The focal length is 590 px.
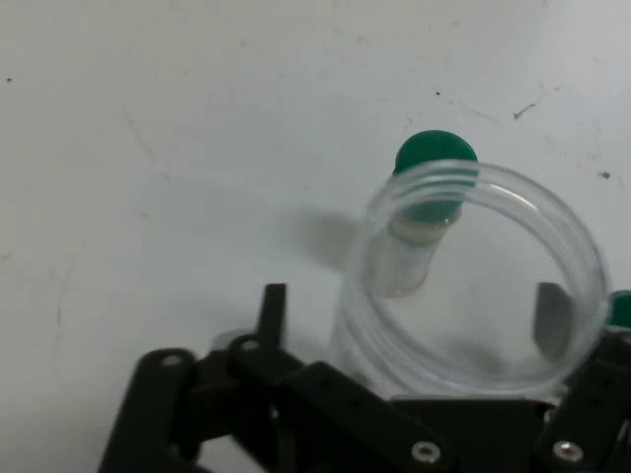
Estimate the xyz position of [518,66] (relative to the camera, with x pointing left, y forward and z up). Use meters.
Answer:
(-0.145, 0.432, 0.122)

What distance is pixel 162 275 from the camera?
12.90 inches

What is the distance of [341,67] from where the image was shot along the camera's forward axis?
0.418 metres

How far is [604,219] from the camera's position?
369 millimetres

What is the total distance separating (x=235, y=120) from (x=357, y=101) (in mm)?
83

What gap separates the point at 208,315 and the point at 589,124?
28.4cm

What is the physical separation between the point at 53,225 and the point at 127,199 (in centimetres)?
4.2

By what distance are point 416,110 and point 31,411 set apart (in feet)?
0.947

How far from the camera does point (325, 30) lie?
1.432 feet

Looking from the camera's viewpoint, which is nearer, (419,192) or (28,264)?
(419,192)

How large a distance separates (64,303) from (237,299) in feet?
0.294

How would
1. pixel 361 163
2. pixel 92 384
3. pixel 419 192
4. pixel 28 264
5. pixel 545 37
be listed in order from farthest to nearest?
pixel 545 37 > pixel 361 163 > pixel 28 264 > pixel 92 384 > pixel 419 192

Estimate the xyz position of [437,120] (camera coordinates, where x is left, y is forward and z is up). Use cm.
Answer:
(-8.1, 40.0, 7.7)

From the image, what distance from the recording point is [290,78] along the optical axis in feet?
1.345

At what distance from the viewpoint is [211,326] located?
12.38 inches

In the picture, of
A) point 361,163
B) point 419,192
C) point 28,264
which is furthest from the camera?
point 361,163

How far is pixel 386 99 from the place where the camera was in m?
0.406

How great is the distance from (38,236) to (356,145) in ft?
0.642

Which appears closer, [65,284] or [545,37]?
[65,284]

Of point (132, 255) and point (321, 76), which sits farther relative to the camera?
point (321, 76)

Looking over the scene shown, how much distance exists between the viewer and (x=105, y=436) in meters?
0.284

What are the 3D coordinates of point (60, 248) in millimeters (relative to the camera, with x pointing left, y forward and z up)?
(141, 332, -7)

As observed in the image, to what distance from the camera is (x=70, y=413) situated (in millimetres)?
288
